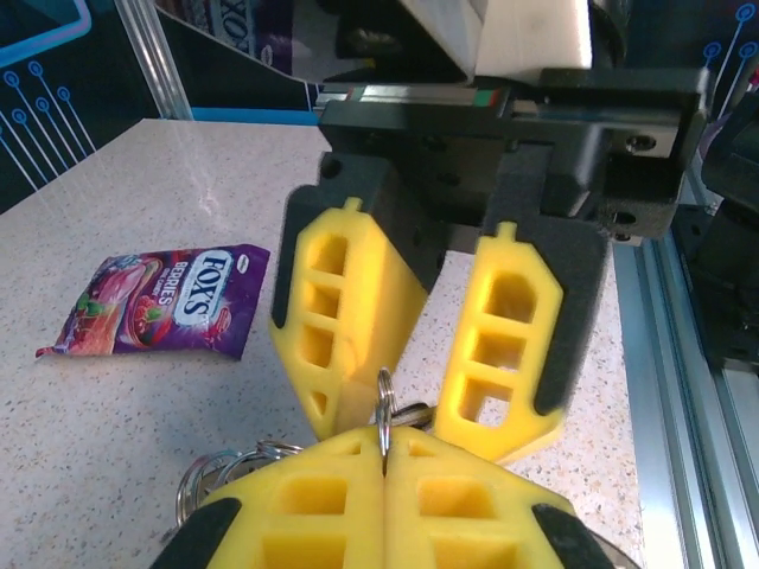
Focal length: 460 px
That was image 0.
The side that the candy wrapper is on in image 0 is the left.
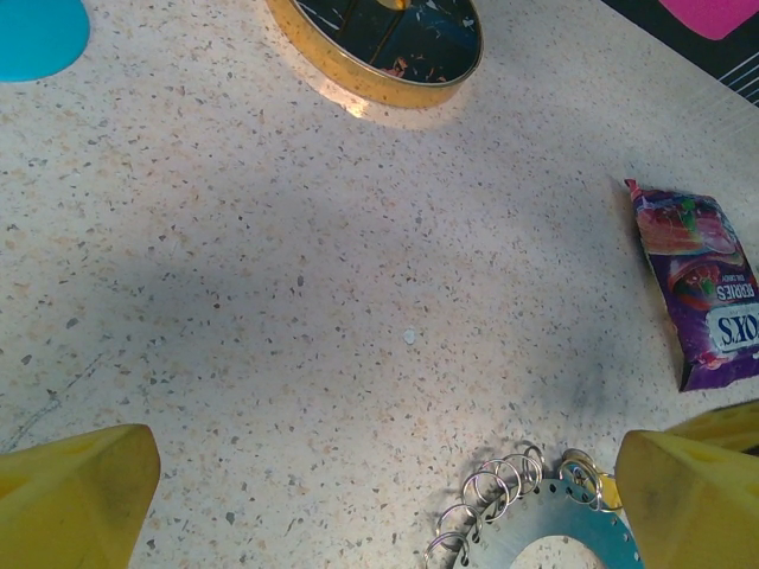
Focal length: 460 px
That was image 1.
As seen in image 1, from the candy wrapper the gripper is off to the left.
